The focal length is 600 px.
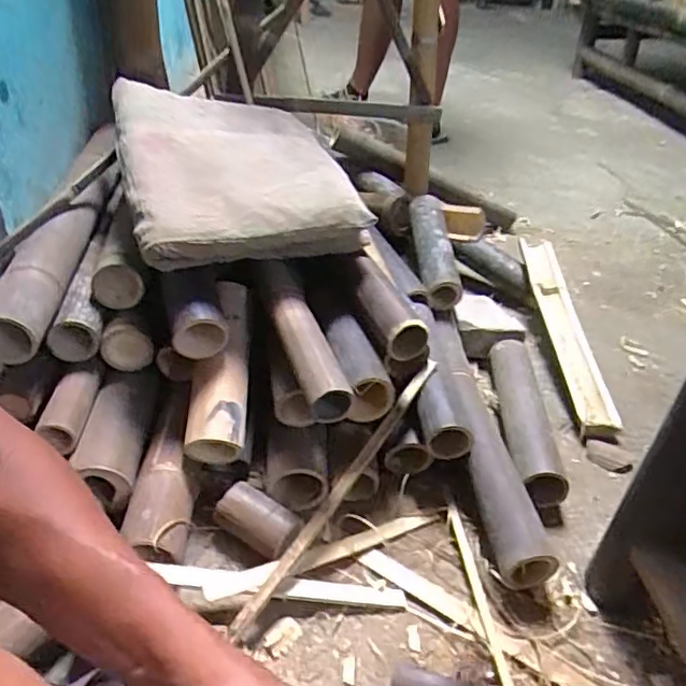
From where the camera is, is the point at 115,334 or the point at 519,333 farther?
the point at 519,333

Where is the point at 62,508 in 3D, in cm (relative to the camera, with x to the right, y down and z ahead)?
(-16.4, 9.7, 35.3)

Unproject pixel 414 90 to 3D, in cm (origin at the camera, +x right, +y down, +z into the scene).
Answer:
(17.2, -60.5, 144.7)

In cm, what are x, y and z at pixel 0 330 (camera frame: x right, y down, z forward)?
(-39.2, -1.4, 69.1)

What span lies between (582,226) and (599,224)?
0.05m

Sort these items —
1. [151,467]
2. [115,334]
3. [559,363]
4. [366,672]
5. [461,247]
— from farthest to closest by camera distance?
[461,247] → [559,363] → [115,334] → [151,467] → [366,672]

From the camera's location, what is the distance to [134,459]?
28.52 inches

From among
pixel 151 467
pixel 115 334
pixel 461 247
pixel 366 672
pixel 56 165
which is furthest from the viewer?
pixel 461 247

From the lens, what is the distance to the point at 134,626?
32.0cm

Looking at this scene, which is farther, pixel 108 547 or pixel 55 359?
pixel 55 359

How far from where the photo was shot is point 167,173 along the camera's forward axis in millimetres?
769

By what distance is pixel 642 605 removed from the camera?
67.1 cm

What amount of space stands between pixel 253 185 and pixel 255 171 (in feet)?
0.13

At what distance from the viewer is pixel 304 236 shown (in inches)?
29.78

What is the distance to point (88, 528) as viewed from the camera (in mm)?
350

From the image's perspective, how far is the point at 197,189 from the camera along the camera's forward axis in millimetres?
743

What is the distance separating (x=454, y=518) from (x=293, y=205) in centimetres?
44.4

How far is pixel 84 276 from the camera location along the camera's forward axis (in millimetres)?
822

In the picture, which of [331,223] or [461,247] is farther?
[461,247]

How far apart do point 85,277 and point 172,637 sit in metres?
0.62

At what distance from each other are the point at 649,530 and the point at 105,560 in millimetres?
525

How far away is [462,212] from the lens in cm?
112.0

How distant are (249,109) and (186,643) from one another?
33.25 inches
